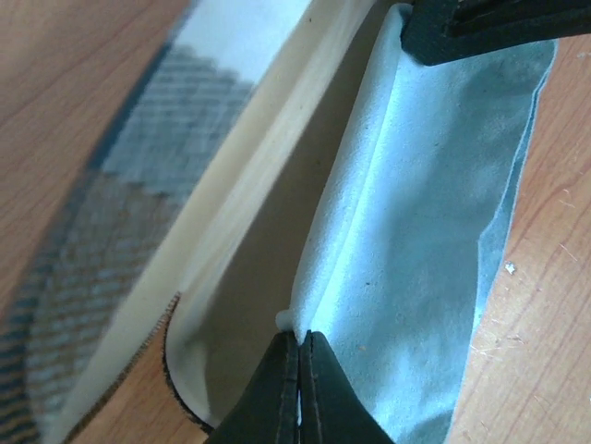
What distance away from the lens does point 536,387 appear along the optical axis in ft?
0.419

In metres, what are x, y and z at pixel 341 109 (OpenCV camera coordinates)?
(0.017, -0.038, 0.122)

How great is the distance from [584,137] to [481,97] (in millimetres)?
63

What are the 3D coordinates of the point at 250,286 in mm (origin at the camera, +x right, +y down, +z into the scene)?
(-12, 18, 106)

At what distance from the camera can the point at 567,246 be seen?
5.40 inches

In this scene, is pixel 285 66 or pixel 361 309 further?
pixel 285 66

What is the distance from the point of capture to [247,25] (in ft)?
0.417

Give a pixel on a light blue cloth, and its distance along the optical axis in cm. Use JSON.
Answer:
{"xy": [434, 250], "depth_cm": 10.7}

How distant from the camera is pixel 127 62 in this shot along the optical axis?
0.390 ft

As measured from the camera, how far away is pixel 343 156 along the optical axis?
106 mm

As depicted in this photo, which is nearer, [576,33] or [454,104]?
[576,33]

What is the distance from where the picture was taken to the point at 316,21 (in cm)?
13.1

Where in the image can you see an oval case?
[120,213]

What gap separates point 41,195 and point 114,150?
25 mm

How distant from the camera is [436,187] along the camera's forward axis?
111 millimetres

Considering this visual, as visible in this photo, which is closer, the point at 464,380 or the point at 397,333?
the point at 397,333

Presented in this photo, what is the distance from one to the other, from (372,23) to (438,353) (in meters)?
0.117

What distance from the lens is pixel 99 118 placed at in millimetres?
115
